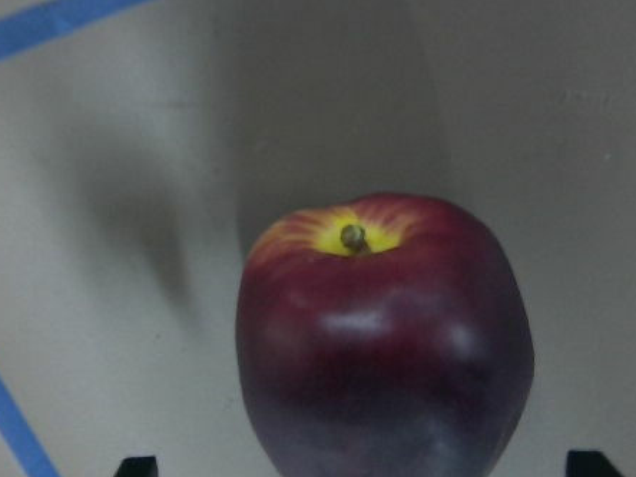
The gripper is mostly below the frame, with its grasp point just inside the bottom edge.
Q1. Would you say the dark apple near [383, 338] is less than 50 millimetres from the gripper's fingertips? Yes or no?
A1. Yes.

